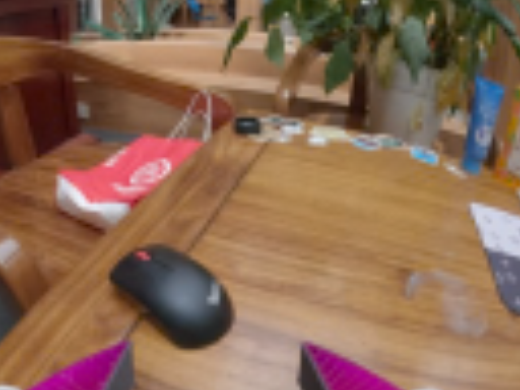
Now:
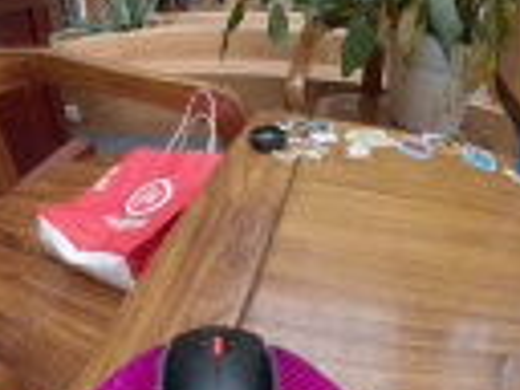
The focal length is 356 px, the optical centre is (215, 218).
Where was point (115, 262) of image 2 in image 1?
[120, 209]
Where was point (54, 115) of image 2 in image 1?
[67, 110]
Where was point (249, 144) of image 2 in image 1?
[233, 128]
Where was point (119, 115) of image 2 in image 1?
[125, 116]
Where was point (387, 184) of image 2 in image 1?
[334, 163]
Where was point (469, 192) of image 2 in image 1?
[404, 175]
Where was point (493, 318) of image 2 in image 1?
[402, 248]
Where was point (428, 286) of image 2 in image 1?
[349, 221]
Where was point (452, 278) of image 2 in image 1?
[371, 220]
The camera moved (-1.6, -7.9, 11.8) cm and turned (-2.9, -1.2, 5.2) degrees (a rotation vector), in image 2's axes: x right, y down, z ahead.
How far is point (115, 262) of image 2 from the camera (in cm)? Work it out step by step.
Match in image 1: (120, 209)
Lens distortion: small
With the camera's turn undone = (120, 209) rotated by (2.9, 1.2, -5.2) degrees = (127, 199)
Shift in y = 199 - 262 = -63 px
Pixels from centre = 199 - 218 = -19 px
Depth = (focal length * move down - pixels from centre * move ahead) / shift = (356 * (-7.9) - (-19) * 11.8) / (-63) = (-2812.4 - (-224.2)) / (-63) = -2588.2 / (-63) = 41.1 cm
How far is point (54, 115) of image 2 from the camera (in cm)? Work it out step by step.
Match in image 1: (67, 110)
Lens distortion: too large to triangulate
Estimated depth ≈ 147.5 cm
